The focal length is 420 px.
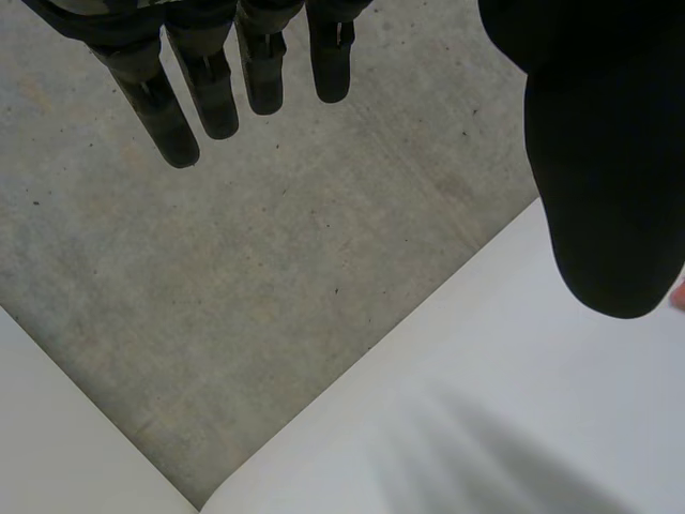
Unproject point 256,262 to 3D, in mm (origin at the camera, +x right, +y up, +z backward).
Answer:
(-127, -3, -613)

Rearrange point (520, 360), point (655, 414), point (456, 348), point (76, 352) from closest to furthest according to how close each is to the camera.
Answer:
point (655, 414), point (520, 360), point (456, 348), point (76, 352)

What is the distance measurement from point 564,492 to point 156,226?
1.854 feet

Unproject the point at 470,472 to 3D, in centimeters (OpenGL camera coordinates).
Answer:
(8.0, -13.3, -26.2)

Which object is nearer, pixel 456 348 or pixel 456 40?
pixel 456 348

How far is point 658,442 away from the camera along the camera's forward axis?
0.627ft

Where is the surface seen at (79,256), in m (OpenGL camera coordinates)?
(-0.370, 0.006, -0.584)

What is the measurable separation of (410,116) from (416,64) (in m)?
0.080

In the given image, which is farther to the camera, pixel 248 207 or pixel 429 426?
pixel 248 207

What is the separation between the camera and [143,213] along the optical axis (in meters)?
0.593

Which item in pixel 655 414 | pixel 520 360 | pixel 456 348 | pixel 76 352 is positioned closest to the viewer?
pixel 655 414

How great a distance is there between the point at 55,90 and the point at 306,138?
0.353 m

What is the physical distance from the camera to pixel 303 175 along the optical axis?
0.620m

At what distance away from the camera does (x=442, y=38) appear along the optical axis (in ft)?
2.109

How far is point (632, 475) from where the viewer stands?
188mm

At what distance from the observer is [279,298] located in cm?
61.8

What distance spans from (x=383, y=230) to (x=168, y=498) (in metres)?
0.475

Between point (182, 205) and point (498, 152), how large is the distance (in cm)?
48.4

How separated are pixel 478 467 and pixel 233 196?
479mm

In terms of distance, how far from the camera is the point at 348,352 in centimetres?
63.2

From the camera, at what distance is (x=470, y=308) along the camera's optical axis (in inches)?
18.78

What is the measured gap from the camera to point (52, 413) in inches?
19.04

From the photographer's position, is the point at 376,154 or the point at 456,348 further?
the point at 376,154
